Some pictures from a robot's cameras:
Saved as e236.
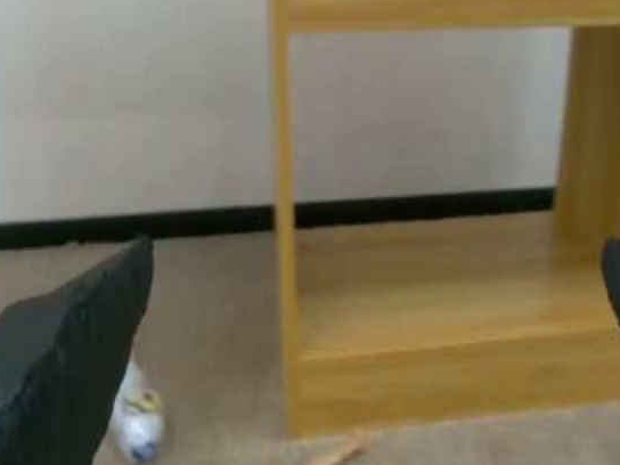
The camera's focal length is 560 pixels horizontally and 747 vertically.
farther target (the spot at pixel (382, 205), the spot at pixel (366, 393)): The spot at pixel (382, 205)
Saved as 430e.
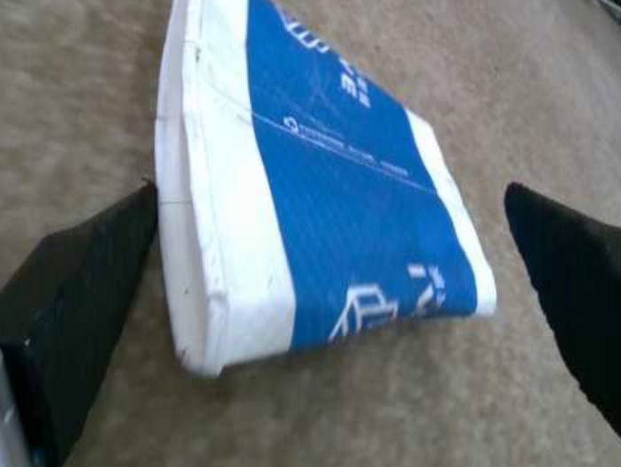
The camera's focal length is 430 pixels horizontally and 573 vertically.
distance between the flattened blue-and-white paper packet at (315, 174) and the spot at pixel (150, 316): 6cm
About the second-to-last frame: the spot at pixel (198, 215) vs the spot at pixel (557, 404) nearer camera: The spot at pixel (557, 404)
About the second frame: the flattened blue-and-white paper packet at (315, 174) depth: 13cm
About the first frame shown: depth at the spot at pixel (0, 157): 124cm
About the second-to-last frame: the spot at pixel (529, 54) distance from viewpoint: 128cm
